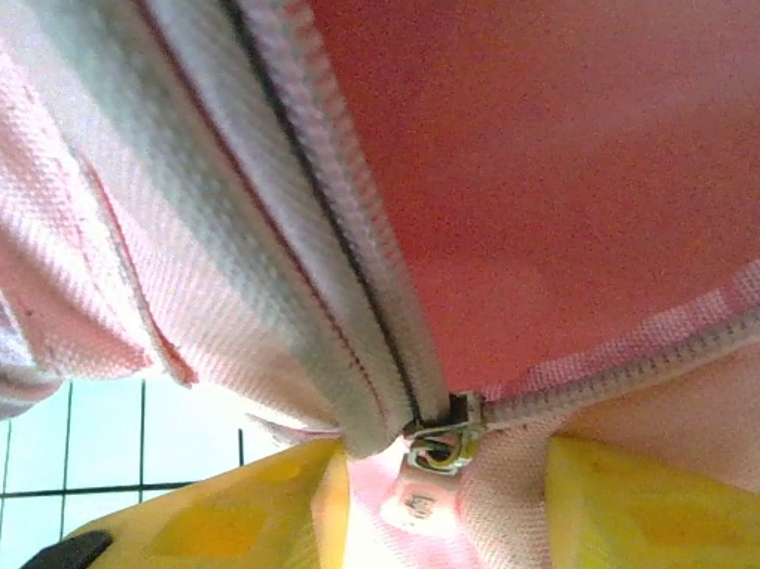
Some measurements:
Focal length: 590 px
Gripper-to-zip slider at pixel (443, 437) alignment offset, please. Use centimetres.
left by 0.0; up by 0.6
